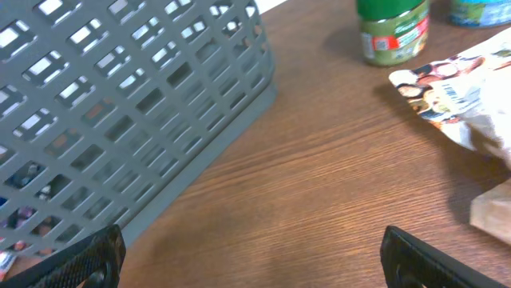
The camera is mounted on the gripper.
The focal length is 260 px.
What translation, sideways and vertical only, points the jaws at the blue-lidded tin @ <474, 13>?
9.0 inches right, 3.3 inches up
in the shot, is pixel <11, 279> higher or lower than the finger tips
lower
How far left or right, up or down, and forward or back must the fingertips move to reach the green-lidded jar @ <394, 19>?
5.4 inches right, 3.0 inches up, 8.3 inches forward
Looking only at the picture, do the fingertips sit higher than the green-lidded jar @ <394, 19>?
no
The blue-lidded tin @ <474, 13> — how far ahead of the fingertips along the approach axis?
9.0 inches
